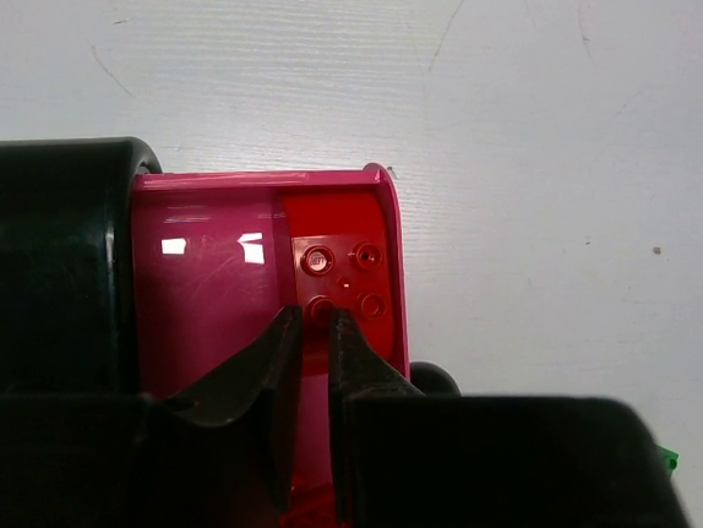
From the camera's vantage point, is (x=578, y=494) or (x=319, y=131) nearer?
(x=578, y=494)

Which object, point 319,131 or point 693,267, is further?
point 693,267

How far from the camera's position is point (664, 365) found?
359 millimetres

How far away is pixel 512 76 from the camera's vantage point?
0.340 metres

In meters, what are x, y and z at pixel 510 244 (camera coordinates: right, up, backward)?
(0.110, 0.014, -0.339)

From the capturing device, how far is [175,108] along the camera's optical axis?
302mm

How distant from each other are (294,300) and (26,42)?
0.274m

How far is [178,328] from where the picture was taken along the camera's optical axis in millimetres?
150

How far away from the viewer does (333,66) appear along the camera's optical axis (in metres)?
0.320

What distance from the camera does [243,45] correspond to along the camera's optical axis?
1.016 ft

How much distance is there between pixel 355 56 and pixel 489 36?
0.097 meters

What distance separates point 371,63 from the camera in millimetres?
324

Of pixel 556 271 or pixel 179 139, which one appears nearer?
pixel 179 139

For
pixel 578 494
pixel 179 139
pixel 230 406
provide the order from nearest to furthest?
pixel 578 494 → pixel 230 406 → pixel 179 139

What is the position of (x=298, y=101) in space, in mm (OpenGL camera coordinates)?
(-35, 107, -315)

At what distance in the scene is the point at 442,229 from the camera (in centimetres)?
33.1

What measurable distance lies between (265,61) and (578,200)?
23.8cm

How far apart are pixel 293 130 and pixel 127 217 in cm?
20.5

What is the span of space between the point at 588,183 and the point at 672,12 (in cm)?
14.5

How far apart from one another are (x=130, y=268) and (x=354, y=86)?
23.9cm

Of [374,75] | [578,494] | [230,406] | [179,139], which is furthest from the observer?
[374,75]

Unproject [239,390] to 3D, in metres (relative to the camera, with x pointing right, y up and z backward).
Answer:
(-0.019, -0.022, -0.083)

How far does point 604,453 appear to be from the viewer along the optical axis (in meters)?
0.032
